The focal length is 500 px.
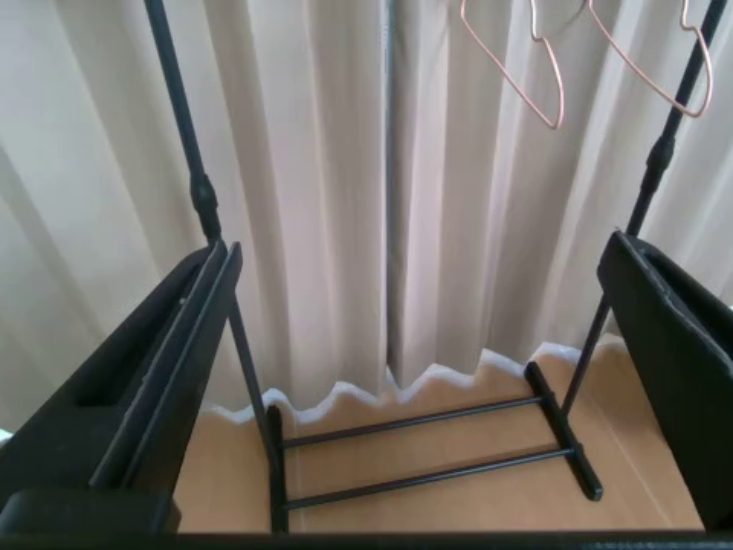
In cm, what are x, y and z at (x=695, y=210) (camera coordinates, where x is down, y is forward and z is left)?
(-16.0, 118.6, -80.8)

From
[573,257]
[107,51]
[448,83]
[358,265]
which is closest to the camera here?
[107,51]

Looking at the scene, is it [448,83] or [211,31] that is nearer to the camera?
[211,31]

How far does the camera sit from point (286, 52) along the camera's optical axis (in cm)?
79.1

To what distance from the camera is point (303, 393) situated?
133.0 centimetres

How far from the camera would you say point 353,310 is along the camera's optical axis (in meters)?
1.21

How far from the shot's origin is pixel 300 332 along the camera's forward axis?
1.19 m

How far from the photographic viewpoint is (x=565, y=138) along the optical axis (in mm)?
1004

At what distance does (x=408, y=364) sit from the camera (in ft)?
4.41

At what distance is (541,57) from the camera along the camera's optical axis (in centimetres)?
90.8

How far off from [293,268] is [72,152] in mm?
446

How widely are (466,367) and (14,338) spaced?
111.8 cm

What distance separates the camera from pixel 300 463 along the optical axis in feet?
4.24

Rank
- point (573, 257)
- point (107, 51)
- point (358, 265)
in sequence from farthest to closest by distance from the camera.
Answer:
point (573, 257)
point (358, 265)
point (107, 51)

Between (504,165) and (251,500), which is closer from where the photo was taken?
(504,165)

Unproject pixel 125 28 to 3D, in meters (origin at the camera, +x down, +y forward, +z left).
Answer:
(-0.362, 0.734, 0.352)

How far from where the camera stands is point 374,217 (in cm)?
100.2

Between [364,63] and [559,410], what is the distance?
40.08 inches

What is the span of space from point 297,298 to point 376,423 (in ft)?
1.57

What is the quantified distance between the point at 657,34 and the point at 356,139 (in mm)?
608

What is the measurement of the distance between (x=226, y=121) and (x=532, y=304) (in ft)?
2.93

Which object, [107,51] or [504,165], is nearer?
[107,51]

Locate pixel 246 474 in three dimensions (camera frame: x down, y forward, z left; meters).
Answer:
(0.511, 1.279, 0.307)
